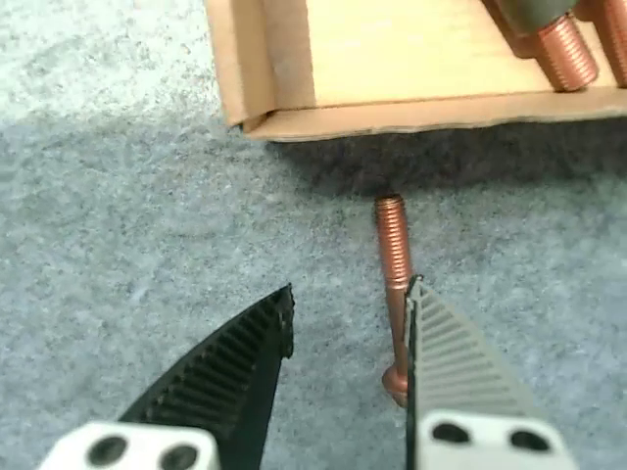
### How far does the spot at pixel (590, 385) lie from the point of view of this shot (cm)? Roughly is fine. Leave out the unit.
18

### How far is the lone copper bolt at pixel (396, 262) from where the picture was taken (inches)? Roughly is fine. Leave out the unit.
6

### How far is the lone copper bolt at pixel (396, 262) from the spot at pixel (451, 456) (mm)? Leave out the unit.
89

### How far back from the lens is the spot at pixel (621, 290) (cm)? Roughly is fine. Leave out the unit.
17

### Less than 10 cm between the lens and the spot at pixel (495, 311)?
No.

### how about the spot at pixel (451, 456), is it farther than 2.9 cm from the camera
Yes.

